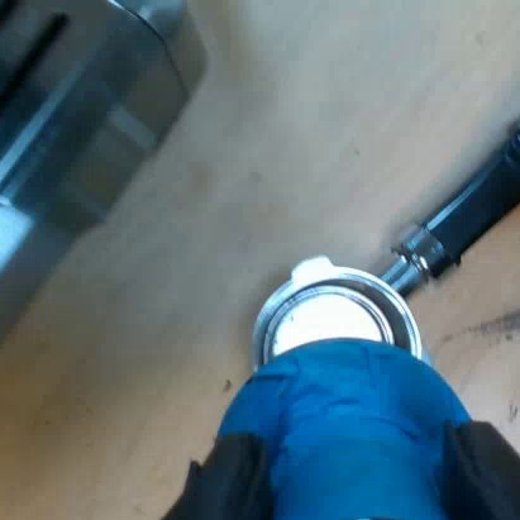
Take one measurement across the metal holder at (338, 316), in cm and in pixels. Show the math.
Real span ≈ 5.3 cm
Edges: (258, 315), (406, 305)
Span in the image = √((406 − 258)² + (315 − 305)²) = 148 px
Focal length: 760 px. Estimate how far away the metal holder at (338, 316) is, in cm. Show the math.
Depth = focal length × real span ÷ span in the image = 760 × 5.3 ÷ 148 = 27.2 cm
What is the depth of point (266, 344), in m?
0.275
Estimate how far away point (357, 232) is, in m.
0.307
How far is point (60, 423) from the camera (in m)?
0.278
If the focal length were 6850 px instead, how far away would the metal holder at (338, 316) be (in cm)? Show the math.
Depth = focal length × real span ÷ span in the image = 6850 × 5.3 ÷ 148 = 245.3 cm
